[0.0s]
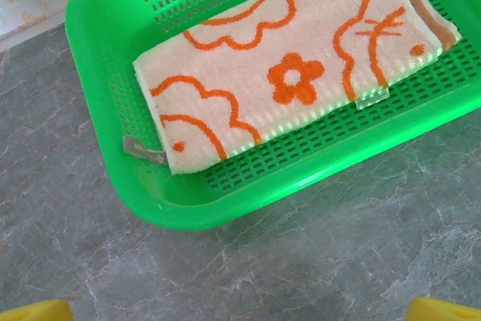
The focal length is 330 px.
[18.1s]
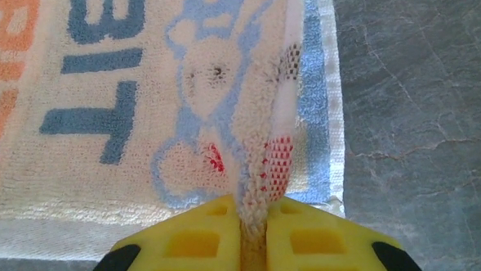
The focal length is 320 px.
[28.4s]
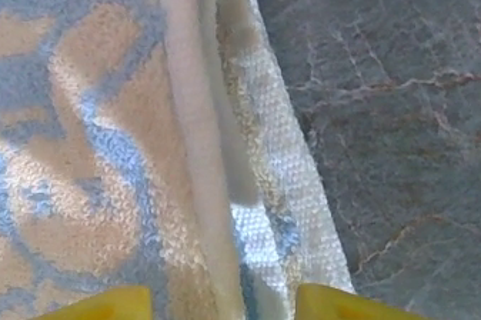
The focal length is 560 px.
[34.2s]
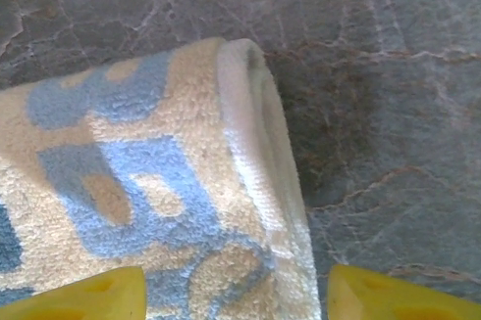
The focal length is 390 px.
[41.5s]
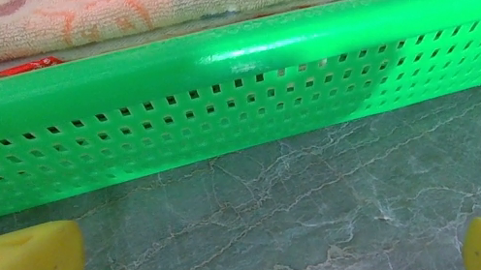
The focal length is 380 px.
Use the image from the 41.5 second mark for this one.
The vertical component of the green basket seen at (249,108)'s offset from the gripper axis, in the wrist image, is 0.007 m up.
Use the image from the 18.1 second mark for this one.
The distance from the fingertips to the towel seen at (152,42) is 0.082 m.
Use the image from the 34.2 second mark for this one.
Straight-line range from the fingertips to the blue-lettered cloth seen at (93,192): 0.042 m.
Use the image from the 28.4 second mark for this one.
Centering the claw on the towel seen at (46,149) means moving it 0.034 m left and 0.017 m up.
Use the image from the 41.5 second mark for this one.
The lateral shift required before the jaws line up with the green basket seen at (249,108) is 0.009 m left.
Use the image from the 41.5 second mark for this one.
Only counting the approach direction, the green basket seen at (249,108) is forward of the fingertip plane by 0.055 m.
